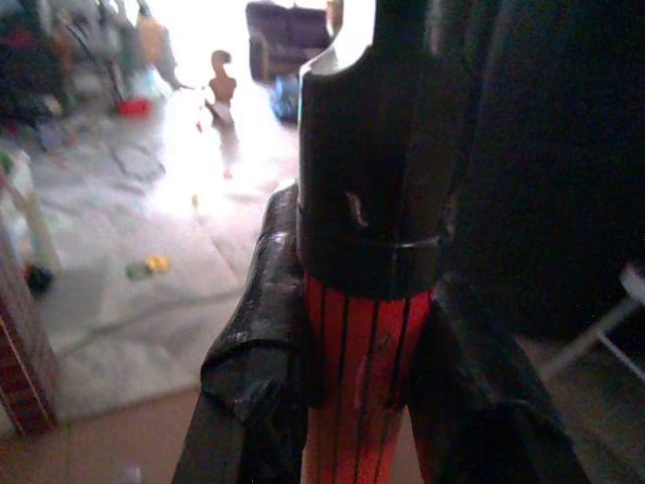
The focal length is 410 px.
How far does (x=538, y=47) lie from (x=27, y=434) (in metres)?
1.369

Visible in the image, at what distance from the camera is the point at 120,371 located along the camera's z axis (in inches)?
40.45

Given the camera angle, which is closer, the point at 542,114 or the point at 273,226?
the point at 273,226

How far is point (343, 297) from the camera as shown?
0.202ft

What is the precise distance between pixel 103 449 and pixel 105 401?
11.9 centimetres

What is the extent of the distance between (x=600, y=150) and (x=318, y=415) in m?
1.103

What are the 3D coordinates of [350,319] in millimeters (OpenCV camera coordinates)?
(4, 12, 63)

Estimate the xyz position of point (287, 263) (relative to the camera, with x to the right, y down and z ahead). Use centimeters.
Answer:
(-0.7, 0.4, 7.4)

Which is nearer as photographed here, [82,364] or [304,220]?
[304,220]

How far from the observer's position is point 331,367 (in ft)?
0.229

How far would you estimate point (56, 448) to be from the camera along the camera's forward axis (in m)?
0.861

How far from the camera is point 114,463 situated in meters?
0.845

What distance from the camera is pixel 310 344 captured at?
0.069 meters

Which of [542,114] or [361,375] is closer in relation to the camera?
[361,375]

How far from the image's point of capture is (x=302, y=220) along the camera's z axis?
62 millimetres

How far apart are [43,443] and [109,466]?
0.523 ft

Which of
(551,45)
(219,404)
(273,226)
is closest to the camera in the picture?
(219,404)

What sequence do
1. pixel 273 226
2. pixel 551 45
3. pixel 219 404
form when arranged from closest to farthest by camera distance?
pixel 219 404
pixel 273 226
pixel 551 45

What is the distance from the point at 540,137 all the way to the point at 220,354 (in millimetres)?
1060

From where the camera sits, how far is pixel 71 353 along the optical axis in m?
1.060

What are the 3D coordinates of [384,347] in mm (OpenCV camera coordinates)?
(9, 17, 65)

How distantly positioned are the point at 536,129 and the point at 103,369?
3.923ft

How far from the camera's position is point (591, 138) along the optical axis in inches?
37.04
